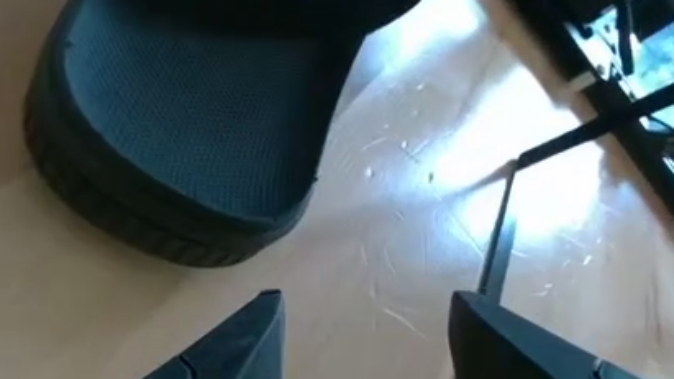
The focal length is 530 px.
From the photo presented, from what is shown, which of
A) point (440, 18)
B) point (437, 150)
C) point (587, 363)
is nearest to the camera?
point (587, 363)

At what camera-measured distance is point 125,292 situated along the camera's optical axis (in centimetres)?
13.1

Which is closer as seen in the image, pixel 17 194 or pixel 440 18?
pixel 17 194

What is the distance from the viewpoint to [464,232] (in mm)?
257

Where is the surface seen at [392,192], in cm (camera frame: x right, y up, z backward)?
(2.4, -0.2, -23.1)

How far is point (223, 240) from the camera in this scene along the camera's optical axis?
12.7 cm

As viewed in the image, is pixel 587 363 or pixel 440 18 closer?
pixel 587 363

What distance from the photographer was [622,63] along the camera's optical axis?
1.538 ft

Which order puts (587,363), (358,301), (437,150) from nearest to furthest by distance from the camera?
(587,363)
(358,301)
(437,150)

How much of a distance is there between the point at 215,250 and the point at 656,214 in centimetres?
45.0

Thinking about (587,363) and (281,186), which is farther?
(281,186)

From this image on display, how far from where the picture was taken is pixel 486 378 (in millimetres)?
74

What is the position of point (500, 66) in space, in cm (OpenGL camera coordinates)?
(11.3, 8.4, -38.0)

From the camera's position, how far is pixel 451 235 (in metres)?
0.247

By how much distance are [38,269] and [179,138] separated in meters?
0.046

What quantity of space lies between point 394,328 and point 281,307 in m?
0.107

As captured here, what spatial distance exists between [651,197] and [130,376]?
1.563 ft

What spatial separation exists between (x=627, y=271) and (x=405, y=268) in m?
0.230

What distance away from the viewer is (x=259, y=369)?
0.246 feet

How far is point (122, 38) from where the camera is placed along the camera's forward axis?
0.137m

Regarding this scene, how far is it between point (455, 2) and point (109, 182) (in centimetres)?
31.7

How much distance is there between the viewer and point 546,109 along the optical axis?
0.403 metres

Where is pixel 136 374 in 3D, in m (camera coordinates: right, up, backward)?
(-0.049, -0.045, -0.124)
